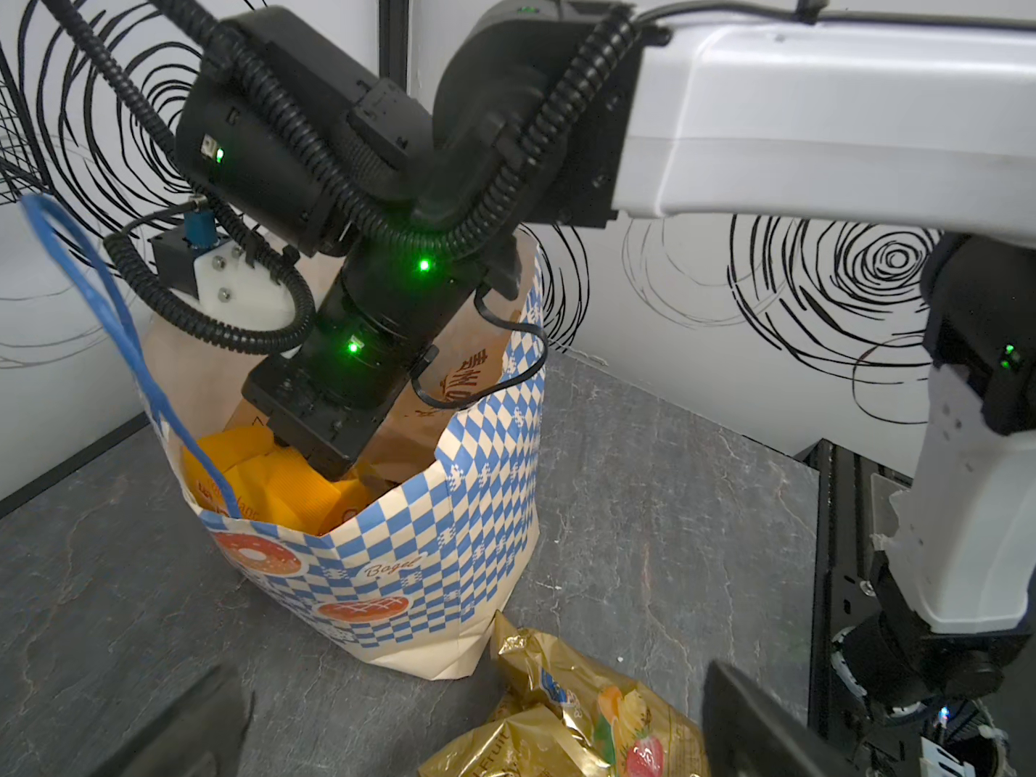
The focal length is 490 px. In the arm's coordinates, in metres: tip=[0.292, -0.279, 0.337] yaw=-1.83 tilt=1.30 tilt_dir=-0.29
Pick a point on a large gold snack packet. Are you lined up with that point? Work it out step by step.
Large gold snack packet: pixel (584, 757)
Where the gripper would land if lowered straight down: below the image
Error right in the image ≈ 0.097 m
Error up in the image ≈ 0.051 m
Image right, in the arm's axes = (cos(yaw), sin(yaw)) = (cos(-1.83), sin(-1.83)) = (-0.256, -0.967)
Image up, in the arm's axes = (-sin(yaw), cos(yaw)) = (0.967, -0.256)
Move = error right × image right + error up × image up = 0.097 × (-0.256, -0.967) + 0.051 × (0.967, -0.256) = (0.024, -0.107) m
Goal = tip + move = (0.292, -0.279) + (0.024, -0.107) = (0.316, -0.386) m
Length of the move = √(0.024² + (-0.107)²) = 0.110 m
Lined up (within 0.02 m)? 0.110 ≥ 0.02, so no
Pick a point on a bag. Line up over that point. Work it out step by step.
Bag: pixel (400, 585)
Where the gripper would land if lowered straight down: below the image
Error right in the image ≈ -0.024 m
Error up in the image ≈ 0.104 m
Image right, in the arm's axes = (cos(yaw), sin(yaw)) = (cos(-1.83), sin(-1.83)) = (-0.256, -0.967)
Image up, in the arm's axes = (-sin(yaw), cos(yaw)) = (0.967, -0.256)
Move = error right × image right + error up × image up = -0.024 × (-0.256, -0.967) + 0.104 × (0.967, -0.256) = (0.107, -0.003) m
Goal = tip + move = (0.292, -0.279) + (0.107, -0.003) = (0.399, -0.282) m
Length of the move = √(0.107² + (-0.003)²) = 0.107 m
Already lined up (within 0.02 m)? 0.107 ≥ 0.02, so no
